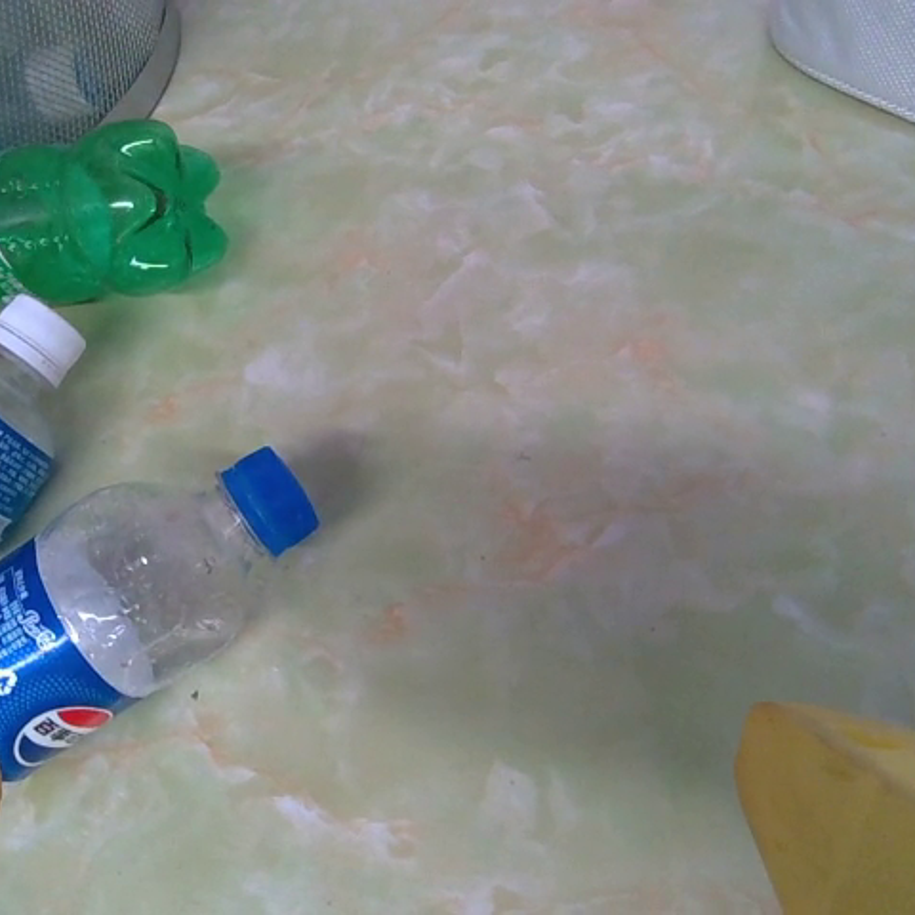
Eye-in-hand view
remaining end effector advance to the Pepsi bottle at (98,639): 8 cm.
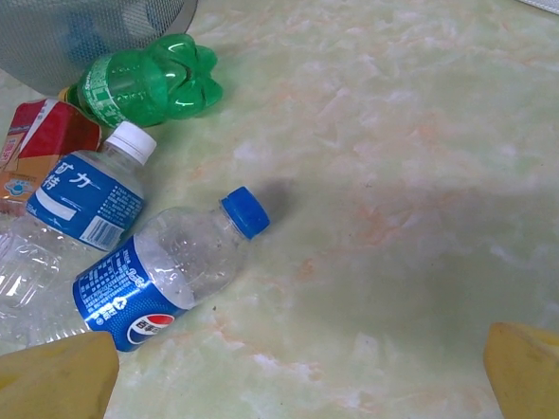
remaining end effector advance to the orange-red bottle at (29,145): 20 cm.
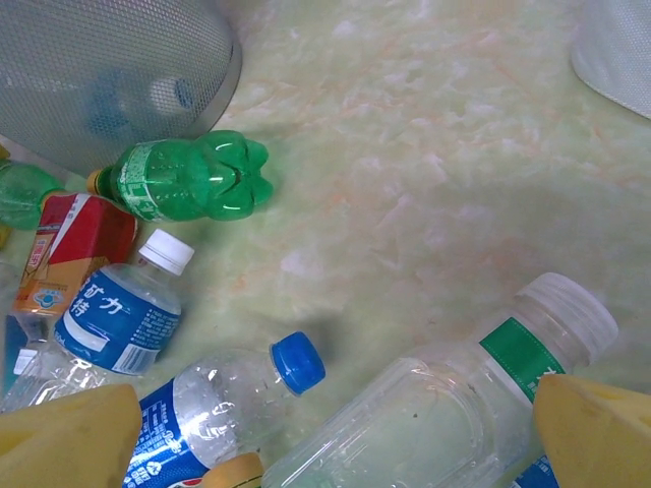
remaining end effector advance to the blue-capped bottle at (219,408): 8 cm.
